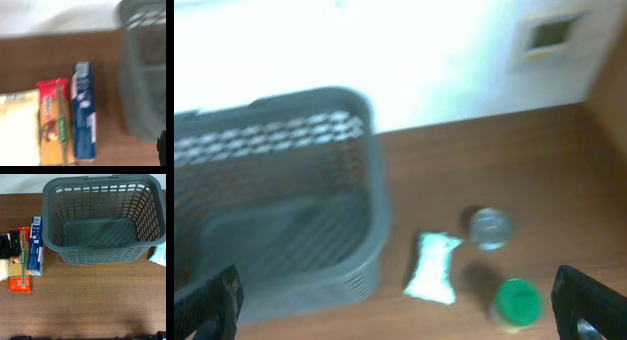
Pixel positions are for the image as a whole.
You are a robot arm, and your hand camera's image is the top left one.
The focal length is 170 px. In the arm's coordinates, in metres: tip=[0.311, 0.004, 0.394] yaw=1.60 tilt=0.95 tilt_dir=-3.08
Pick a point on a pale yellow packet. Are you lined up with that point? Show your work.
Pale yellow packet: pixel (14, 130)
Going straight down, the gripper lands at: (82, 165)
Gap right in the picture ≈ -0.194 m
Gap up in the picture ≈ 0.090 m
Picture right, in the arm's axes = (cos(yaw), sin(yaw)) = (cos(1.60), sin(1.60)) = (-0.029, 1.000)
Picture up, in the arm's axes = (-sin(yaw), cos(yaw)) = (-1.000, -0.029)
Move = gap right × picture right + gap up × picture up = -0.194 × (-0.029, 1.000) + 0.090 × (-1.000, -0.029) = (-0.084, -0.197) m
Goal = tip + move = (0.311, 0.004) + (-0.084, -0.197) = (0.227, -0.193) m
Length of the move = √((-0.084)² + (-0.197)²) = 0.214 m
Lined up (within 0.02 m)? 0.214 ≥ 0.02, so no
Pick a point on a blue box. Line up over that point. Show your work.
Blue box: pixel (83, 109)
Going straight down, the gripper lands at: (82, 165)
Gap right in the picture ≈ 0.006 m
Gap up in the picture ≈ 0.131 m
Picture right, in the arm's axes = (cos(yaw), sin(yaw)) = (cos(1.60), sin(1.60)) = (-0.029, 1.000)
Picture up, in the arm's axes = (-sin(yaw), cos(yaw)) = (-1.000, -0.029)
Move = gap right × picture right + gap up × picture up = 0.006 × (-0.029, 1.000) + 0.131 × (-1.000, -0.029) = (-0.131, 0.002) m
Goal = tip + move = (0.311, 0.004) + (-0.131, 0.002) = (0.180, 0.006) m
Length of the move = √((-0.131)² + 0.002²) = 0.131 m
Lined up already (within 0.02 m)? 0.131 ≥ 0.02, so no
